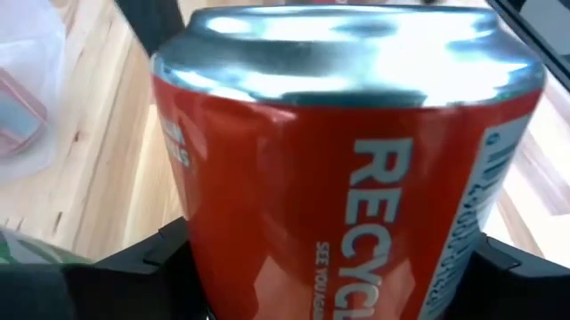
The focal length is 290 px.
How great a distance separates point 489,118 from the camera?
4.5 cm

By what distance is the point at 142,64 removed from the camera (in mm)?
291

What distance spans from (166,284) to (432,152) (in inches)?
2.31

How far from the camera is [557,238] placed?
180mm

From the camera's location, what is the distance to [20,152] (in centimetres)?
23.5

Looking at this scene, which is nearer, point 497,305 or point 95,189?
point 497,305

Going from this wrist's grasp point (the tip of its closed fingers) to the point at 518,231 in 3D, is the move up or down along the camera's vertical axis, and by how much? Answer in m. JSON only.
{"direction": "down", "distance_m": 0.025}

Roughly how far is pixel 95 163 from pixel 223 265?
0.710 feet

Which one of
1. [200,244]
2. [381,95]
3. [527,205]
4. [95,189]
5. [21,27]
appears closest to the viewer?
[381,95]

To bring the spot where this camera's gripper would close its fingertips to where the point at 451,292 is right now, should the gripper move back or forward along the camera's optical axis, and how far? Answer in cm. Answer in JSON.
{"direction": "back", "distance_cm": 4.2}

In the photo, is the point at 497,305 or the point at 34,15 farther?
the point at 34,15

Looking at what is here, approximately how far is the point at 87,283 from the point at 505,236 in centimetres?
22.2

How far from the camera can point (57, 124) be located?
252 mm

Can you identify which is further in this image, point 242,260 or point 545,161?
point 545,161

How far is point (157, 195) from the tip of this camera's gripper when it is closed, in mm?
146

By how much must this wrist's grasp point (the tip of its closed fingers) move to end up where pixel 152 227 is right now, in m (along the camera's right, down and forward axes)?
(-0.103, 0.025, 0.088)

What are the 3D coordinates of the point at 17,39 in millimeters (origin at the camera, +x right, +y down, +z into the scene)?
(-306, -140, 324)

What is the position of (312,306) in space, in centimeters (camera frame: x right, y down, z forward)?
(0.5, 3.1, 6.2)

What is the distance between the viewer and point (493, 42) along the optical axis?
0.05 meters

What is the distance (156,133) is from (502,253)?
0.795 feet

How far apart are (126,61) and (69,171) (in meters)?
0.13

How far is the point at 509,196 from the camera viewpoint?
197 millimetres

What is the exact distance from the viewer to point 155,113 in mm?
254

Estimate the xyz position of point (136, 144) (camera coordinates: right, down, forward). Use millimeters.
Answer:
(-124, -15, 236)

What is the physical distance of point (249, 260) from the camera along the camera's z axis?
6.0cm

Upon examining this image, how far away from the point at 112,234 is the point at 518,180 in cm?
28.7

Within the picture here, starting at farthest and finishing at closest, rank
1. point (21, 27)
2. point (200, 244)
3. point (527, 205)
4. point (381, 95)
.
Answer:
point (21, 27), point (527, 205), point (200, 244), point (381, 95)
